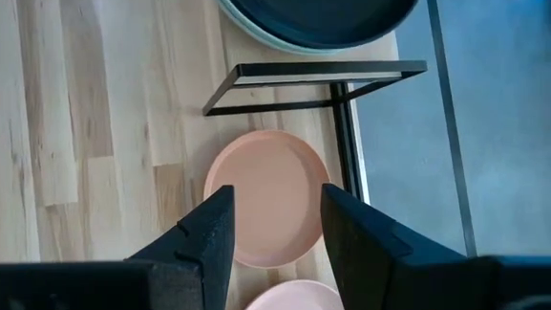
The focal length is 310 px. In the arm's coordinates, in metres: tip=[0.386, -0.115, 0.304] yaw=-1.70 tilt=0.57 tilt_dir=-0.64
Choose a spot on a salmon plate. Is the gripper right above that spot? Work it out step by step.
Salmon plate: pixel (268, 197)
Spot straight below the gripper: (187, 188)
Gap right in the picture ≈ 0.114 m
Gap up in the picture ≈ -0.012 m
Picture right, in the arm's axes = (cos(yaw), sin(yaw)) = (cos(-1.70), sin(-1.70)) = (-0.129, -0.992)
Picture up, in the arm's axes = (-sin(yaw), cos(yaw)) = (0.992, -0.129)
Move = gap right × picture right + gap up × picture up = 0.114 × (-0.129, -0.992) + (-0.012) × (0.992, -0.129) = (-0.027, -0.112) m
Goal = tip + move = (0.386, -0.115) + (-0.027, -0.112) = (0.359, -0.227) m
Distance to move = √((-0.027)² + (-0.112)²) = 0.115 m
Lined up (within 0.02 m)? 0.115 ≥ 0.02, so no
